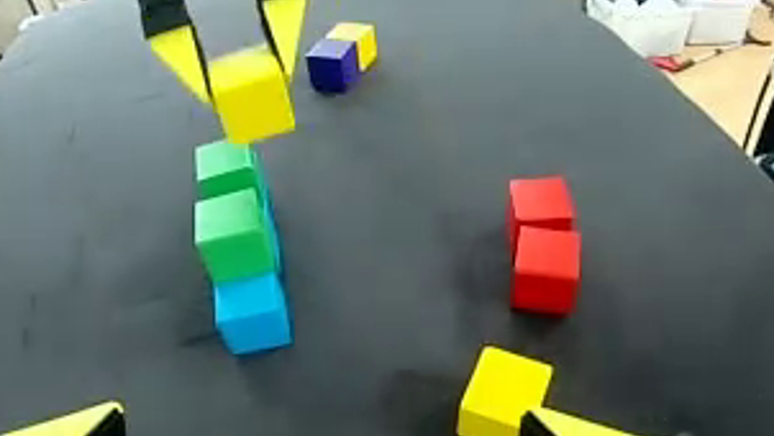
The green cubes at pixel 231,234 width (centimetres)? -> roughly 3.5 cm
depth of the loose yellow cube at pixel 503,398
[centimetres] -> roughly 19.4 cm
